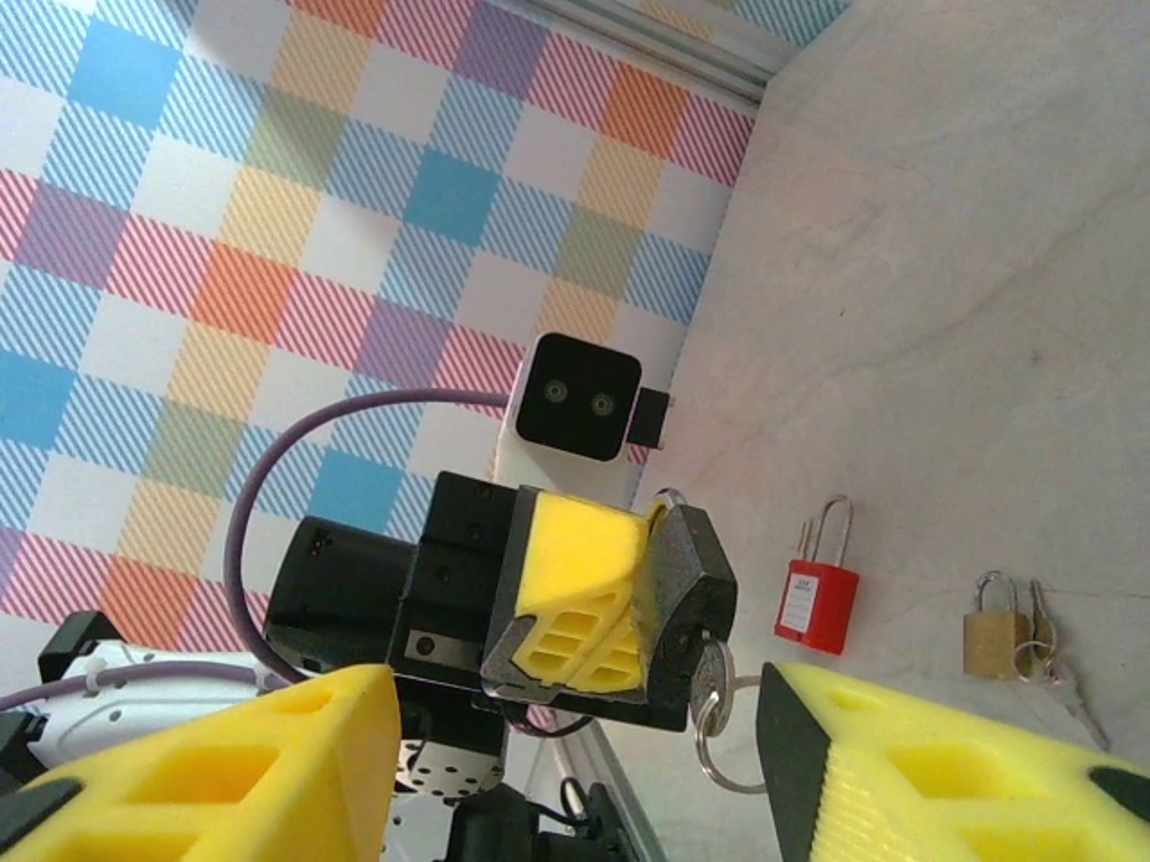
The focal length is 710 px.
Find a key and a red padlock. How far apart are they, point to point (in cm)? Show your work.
Key: pixel (1061, 677), depth ~ 25.3 cm
Red padlock: pixel (816, 606), depth ~ 37.4 cm
Offset in the image plane ~ 4.6 cm
Depth offset = 37.4 - 25.3 = 12.1 cm
Distance = sqrt(offset in the image plane**2 + depth offset**2) = sqrt(4.6**2 + 12.1**2) = 12.9 cm
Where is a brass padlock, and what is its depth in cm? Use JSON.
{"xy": [992, 633], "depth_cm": 27.6}
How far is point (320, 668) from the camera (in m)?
0.294
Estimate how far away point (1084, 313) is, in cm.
29.3
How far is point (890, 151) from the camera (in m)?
0.485
